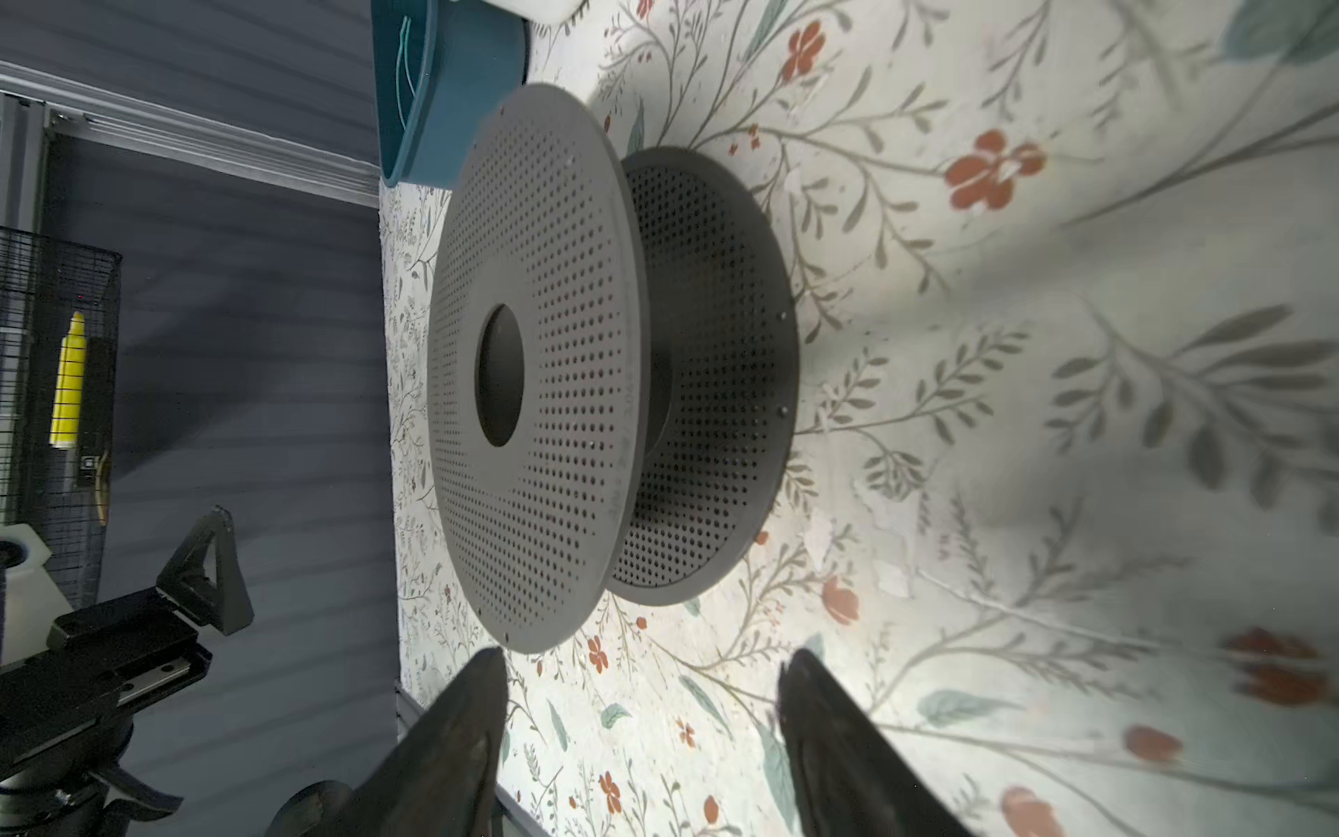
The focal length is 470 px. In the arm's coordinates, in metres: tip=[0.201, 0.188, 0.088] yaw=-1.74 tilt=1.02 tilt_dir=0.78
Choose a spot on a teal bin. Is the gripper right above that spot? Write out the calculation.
Teal bin: at (448, 50)
Where the gripper would land: (847, 593)
Error right in the picture: about -0.206 m
Error up in the picture: about 0.258 m
Picture right, in the arm's axes = (cos(yaw), sin(yaw)) = (cos(-1.74), sin(-1.74)) = (-0.168, -0.986)
Picture up, in the arm's axes = (-sin(yaw), cos(yaw)) = (0.986, -0.168)
Move = error right * picture right + error up * picture up = -0.206 * (-0.168, -0.986) + 0.258 * (0.986, -0.168) = (0.289, 0.160) m
New position = tip + move = (0.201, 0.188) + (0.289, 0.160) = (0.490, 0.348) m
Distance to move = sqrt(0.289^2 + 0.160^2) = 0.330 m
Lined up (within 0.02 m)? 0.330 >= 0.02, so no
